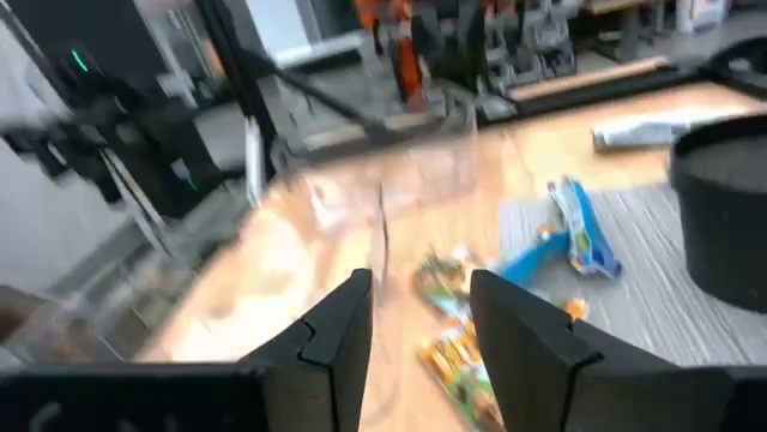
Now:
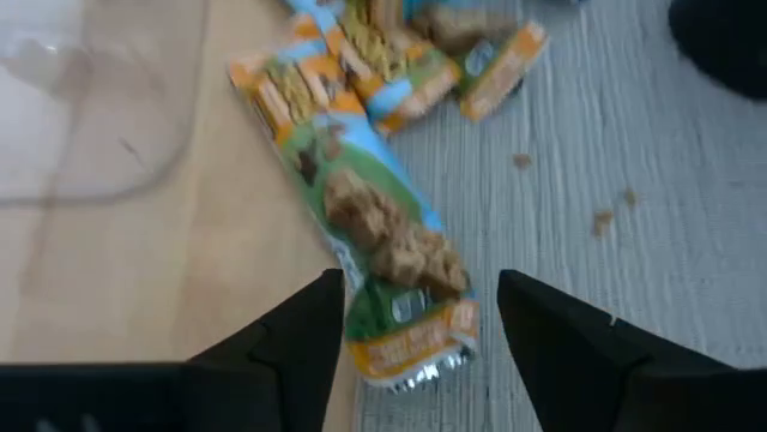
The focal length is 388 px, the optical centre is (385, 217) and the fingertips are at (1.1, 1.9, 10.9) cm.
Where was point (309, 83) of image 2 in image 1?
[459, 352]
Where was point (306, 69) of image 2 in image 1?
[455, 342]
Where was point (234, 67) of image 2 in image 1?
[417, 348]
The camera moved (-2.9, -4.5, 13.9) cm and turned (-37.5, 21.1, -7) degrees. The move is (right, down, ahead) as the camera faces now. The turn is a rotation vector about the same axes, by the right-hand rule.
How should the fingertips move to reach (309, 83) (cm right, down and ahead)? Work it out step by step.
Match in image 1: (459, 352)
Lens distortion: small
Without the rotation = (459, 352) rotated by (37.5, -21.1, 7) degrees = (309, 85)
Parallax in y = 85 − 83 = 2 px, too small to triangulate
Depth by eye ≈ 14.3 cm
Right of the camera = (x − centre x) × depth / focal length = (309 − 385) × 14.3 / 388 = -2.8 cm
Down from the camera = (y − centre y) × depth / focal length = (83 − 217) × 14.3 / 388 = -4.9 cm
From the fingertips = (right, down, depth) − fingertips = (-2.8, -4.9, 14.3) − (1.1, 1.9, 10.9) = (-3.9, -6.8, 3.4) cm
Would the fingertips close on that exact spot? no
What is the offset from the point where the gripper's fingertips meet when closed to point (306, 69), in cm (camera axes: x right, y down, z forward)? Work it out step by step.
Match in image 1: (455, 342)
Lens distortion: small, but the shift is too small to rely on once the turn is undone
Depth by eye ≈ 14.6 cm
Right of the camera = (x − centre x) × depth / focal length = (306 − 385) × 14.6 / 388 = -3.0 cm
Down from the camera = (y − centre y) × depth / focal length = (69 − 217) × 14.6 / 388 = -5.6 cm
From the fingertips = (right, down, depth) − fingertips = (-3.0, -5.6, 14.6) − (1.1, 1.9, 10.9) = (-4.1, -7.5, 3.7) cm
Would the fingertips close on that exact spot? no
